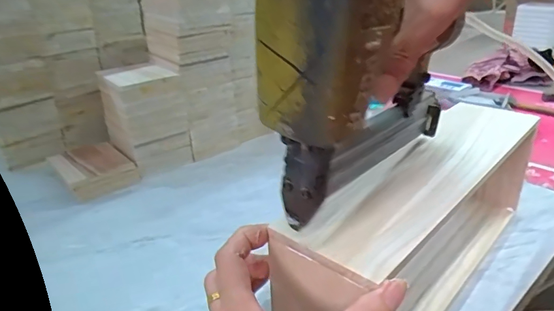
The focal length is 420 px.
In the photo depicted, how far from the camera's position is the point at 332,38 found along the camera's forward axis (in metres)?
0.190

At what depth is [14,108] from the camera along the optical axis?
622 millimetres

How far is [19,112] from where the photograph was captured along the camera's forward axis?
629 mm

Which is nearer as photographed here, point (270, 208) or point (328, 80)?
point (328, 80)

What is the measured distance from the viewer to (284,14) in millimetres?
199

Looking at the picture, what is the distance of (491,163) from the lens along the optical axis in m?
0.363

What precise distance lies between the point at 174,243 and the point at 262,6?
341 millimetres

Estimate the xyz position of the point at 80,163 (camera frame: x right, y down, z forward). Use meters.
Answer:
(-0.282, 0.012, 0.603)

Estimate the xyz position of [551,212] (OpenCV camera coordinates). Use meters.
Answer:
(0.334, 0.070, 0.511)

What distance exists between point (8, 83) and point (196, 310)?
0.457 m

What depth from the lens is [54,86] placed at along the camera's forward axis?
0.654 meters

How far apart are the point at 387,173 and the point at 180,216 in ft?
0.926

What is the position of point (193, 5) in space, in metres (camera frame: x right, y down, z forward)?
(-0.115, -0.205, 0.575)

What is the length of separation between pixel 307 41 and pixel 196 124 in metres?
0.474

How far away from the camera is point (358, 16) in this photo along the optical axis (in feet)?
0.616

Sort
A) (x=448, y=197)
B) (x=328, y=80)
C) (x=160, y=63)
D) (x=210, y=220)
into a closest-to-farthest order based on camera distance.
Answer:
(x=328, y=80), (x=448, y=197), (x=210, y=220), (x=160, y=63)

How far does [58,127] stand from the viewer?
678 millimetres

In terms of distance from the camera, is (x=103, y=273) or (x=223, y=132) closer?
(x=103, y=273)

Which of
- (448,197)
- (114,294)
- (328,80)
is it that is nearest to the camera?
(328,80)

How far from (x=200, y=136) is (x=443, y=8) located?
47.2 cm

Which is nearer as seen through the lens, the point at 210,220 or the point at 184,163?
the point at 210,220

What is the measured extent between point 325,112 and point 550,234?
0.404 metres

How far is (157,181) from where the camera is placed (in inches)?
24.10
